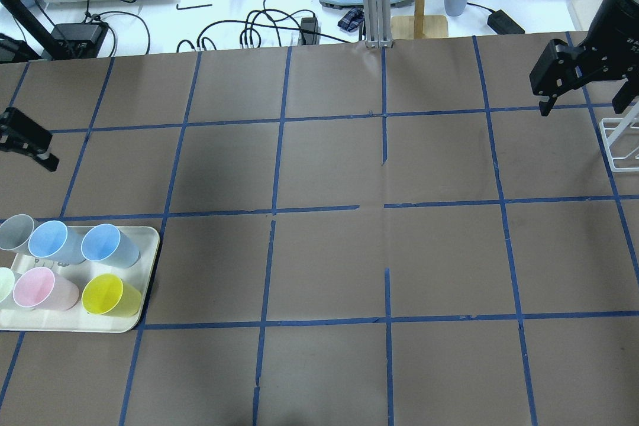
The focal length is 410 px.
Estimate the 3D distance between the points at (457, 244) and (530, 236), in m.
0.147
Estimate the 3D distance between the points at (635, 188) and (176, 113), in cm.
106.8
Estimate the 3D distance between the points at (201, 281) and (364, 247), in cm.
33.7
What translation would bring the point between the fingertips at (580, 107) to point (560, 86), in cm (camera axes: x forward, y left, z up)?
-5.5, 4.9, 1.0
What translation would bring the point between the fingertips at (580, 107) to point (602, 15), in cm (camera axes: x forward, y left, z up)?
-13.0, 4.3, 5.3
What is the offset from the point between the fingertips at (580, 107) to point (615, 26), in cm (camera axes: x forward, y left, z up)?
-14.0, 3.7, 3.8
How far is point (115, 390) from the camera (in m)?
0.762
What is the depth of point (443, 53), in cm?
104.5
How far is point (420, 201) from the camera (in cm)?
88.1
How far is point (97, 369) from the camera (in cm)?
77.3
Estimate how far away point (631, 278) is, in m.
0.795
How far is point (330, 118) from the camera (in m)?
0.989
